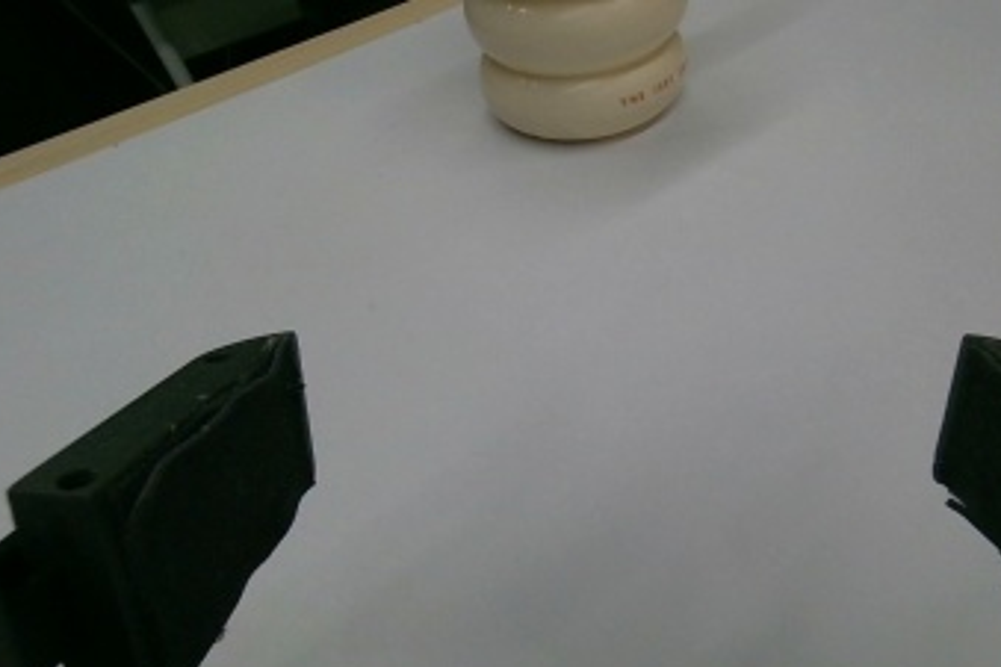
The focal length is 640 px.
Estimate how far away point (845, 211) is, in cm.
25.7
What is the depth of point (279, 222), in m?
0.289
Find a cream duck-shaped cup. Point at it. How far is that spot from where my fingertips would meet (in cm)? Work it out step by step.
Where the fingertips would meet: at (636, 365), depth ~ 11.2 cm
Cream duck-shaped cup: at (586, 57), depth ~ 27.0 cm
Forward = object depth - fingertip depth = 27.0 - 11.2 = 15.8 cm
Right of the fingertips ~ -0.7 cm
Down from the fingertips ~ -12.7 cm
Straight-line distance = sqrt(forward**2 + right**2 + down**2) = sqrt(15.8**2 + (-0.7)**2 + (-12.7)**2) = 20.3 cm
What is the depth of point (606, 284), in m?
0.242
